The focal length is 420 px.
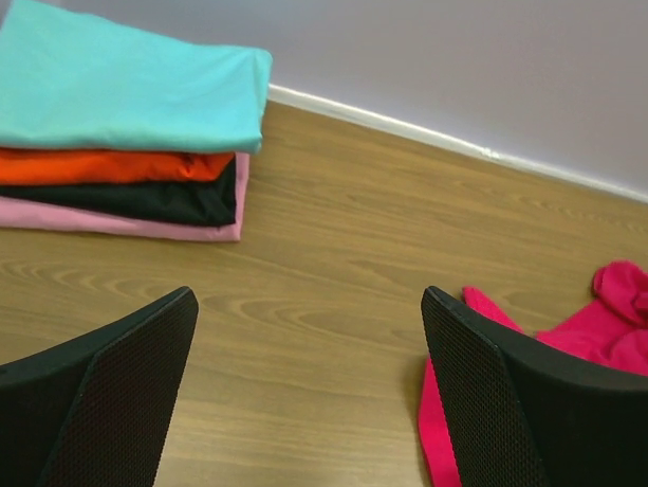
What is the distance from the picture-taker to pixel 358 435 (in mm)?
352

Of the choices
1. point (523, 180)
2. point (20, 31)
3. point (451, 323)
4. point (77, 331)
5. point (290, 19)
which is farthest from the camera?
point (523, 180)

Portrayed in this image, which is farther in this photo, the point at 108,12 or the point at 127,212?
the point at 108,12

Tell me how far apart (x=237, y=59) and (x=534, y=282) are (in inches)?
16.98

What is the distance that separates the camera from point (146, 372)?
0.357ft

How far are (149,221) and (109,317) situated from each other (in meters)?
0.092

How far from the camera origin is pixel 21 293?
347 millimetres

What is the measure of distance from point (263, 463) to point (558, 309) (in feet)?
1.244

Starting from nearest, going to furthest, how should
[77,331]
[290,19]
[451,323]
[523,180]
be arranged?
[451,323] → [77,331] → [290,19] → [523,180]

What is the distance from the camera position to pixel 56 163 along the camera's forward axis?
1.136 ft

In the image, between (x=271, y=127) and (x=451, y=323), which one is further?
(x=271, y=127)

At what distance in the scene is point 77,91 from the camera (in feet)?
1.182

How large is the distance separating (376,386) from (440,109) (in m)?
0.413

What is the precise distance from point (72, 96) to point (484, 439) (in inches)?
15.89

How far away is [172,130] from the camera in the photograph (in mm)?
349

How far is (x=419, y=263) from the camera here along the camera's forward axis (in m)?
0.474

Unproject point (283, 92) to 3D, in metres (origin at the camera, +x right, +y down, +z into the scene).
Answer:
(-0.057, -0.215, 0.592)

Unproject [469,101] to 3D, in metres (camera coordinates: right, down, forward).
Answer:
(0.207, -0.202, 0.586)

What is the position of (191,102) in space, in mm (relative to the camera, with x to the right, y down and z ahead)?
(-120, -128, 375)

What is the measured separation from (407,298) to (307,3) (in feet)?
1.226

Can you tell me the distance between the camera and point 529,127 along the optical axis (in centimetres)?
60.9

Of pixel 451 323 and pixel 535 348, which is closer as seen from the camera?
pixel 535 348

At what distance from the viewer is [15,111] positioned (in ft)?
1.102
